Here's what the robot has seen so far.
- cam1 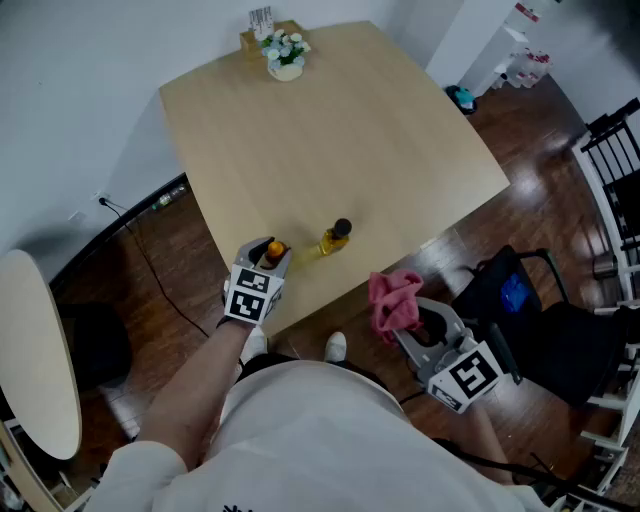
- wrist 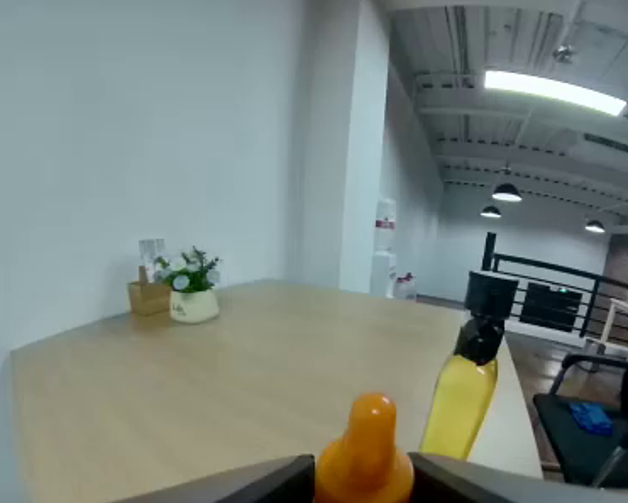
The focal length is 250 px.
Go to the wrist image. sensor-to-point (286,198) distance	1.33m
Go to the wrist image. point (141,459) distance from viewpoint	0.19m
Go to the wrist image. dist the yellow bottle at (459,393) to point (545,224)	5.80m
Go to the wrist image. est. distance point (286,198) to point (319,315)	0.79m
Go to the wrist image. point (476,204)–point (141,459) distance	5.72m
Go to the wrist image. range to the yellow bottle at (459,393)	0.14m
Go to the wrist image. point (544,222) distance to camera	3.95m
